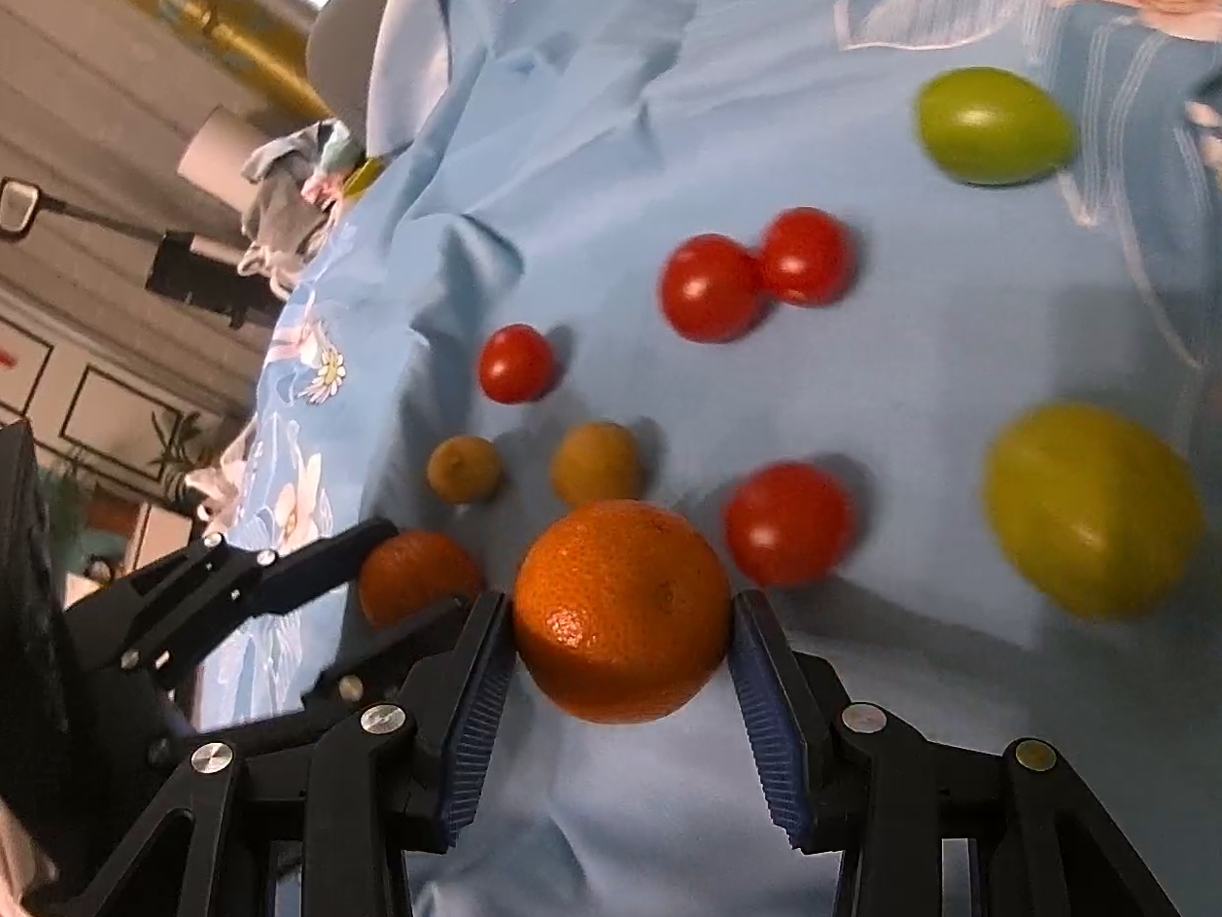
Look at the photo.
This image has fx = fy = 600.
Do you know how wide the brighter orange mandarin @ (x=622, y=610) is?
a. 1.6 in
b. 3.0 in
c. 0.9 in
a
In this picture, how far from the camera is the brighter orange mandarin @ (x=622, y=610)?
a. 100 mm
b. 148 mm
a
